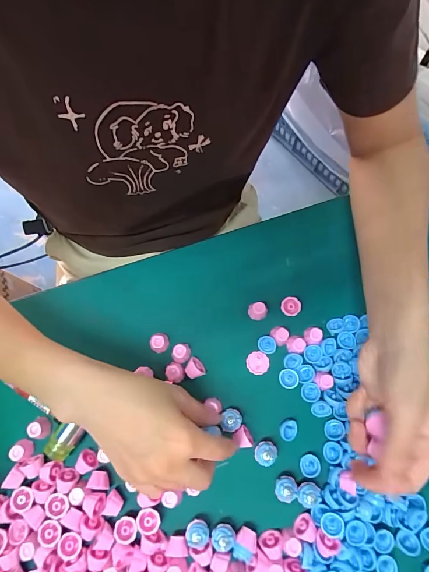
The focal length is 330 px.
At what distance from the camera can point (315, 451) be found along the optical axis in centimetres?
32.0

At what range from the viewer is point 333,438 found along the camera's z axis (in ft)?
1.044

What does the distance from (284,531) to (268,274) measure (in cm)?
25.3

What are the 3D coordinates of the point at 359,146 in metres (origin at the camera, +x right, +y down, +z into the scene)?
(0.158, -0.152, 0.355)

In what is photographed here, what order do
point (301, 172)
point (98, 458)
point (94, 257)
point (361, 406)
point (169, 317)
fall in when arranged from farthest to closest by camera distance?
point (301, 172)
point (94, 257)
point (169, 317)
point (98, 458)
point (361, 406)

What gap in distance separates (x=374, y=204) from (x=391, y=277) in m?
0.091

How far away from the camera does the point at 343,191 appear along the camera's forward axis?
1.176 m

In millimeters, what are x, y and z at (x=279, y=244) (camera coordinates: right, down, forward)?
(78, -49, 391)

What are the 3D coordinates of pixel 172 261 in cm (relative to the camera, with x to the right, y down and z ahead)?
(-5.4, -3.1, 41.4)

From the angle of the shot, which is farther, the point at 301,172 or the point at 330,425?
the point at 301,172

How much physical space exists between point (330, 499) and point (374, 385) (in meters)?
0.120

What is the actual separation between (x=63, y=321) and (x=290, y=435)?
258 millimetres

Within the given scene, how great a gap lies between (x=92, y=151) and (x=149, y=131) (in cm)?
4.6

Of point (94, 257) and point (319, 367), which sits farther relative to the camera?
point (94, 257)

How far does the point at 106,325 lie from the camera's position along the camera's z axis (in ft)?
1.174

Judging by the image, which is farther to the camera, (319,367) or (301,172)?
(301,172)

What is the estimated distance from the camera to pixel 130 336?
358mm

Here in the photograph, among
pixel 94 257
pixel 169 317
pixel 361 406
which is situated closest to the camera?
pixel 361 406

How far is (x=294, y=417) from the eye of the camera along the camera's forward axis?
33.2 cm

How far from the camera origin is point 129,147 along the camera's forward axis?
25.7 cm

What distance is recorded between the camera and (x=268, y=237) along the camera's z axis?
40.1 cm

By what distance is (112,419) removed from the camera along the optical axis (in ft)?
0.805

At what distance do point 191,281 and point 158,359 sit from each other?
0.337 ft
